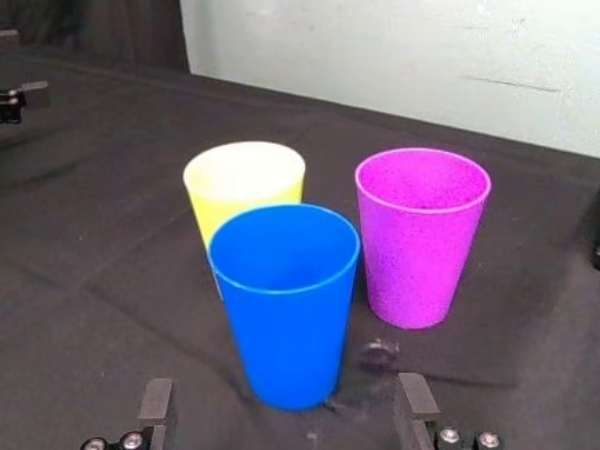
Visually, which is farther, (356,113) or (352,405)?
(356,113)

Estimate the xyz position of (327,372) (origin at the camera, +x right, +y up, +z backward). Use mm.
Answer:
(12, -66, -247)

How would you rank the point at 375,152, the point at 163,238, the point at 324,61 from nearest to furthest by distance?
the point at 163,238 < the point at 375,152 < the point at 324,61

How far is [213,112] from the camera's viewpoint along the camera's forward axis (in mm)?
566

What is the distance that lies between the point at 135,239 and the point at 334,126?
0.230 metres

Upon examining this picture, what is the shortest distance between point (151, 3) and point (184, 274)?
0.679 m

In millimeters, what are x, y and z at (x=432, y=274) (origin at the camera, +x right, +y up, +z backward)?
(64, -24, -271)

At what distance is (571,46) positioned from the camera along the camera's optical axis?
2.146 feet

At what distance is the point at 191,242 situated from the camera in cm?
37.2

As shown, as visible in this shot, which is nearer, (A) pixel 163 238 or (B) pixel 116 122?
(A) pixel 163 238

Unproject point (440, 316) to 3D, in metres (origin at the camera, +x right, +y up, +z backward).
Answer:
(0.075, -0.049, -0.300)

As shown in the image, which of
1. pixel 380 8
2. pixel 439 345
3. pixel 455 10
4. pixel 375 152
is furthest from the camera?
pixel 380 8

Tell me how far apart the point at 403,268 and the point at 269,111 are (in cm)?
32.9

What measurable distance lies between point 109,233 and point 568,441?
302 mm

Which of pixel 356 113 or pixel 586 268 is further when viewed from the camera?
pixel 356 113

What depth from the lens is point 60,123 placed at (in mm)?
559

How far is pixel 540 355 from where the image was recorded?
11.14 inches

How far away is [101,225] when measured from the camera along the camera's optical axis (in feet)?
1.286

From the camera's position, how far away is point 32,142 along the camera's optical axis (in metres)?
0.520

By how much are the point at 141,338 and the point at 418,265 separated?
15.4 cm

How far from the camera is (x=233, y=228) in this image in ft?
0.814

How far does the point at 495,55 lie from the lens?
71.0 centimetres

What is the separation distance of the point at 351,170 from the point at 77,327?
0.246 m
